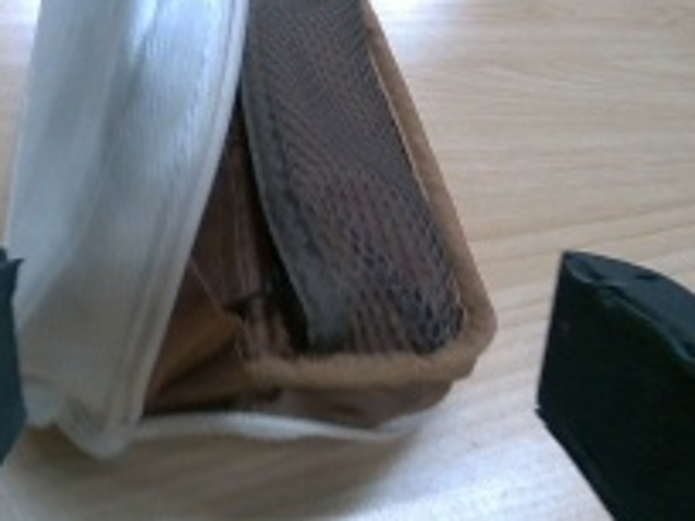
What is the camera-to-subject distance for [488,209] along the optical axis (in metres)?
0.29

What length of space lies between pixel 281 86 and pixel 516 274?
0.11 metres

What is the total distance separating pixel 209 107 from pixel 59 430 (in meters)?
0.10

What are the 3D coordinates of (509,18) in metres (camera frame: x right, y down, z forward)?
(0.083, -0.127, 0.417)

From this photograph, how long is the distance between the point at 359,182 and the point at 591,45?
0.27m

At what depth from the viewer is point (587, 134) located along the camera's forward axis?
35.2 centimetres

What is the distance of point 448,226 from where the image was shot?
209mm

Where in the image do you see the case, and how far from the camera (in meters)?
[315,219], 0.180 meters

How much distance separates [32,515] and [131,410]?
38 mm

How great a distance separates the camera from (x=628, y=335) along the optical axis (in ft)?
0.31

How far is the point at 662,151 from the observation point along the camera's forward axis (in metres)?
0.36

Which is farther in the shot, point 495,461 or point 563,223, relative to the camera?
point 563,223

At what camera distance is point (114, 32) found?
117 mm

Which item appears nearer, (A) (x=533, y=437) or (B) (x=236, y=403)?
(B) (x=236, y=403)

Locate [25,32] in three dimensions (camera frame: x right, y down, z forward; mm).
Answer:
(-130, -93, 289)

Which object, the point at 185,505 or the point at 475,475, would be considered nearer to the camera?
the point at 185,505

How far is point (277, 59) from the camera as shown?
223mm

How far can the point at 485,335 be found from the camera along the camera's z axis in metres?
0.18
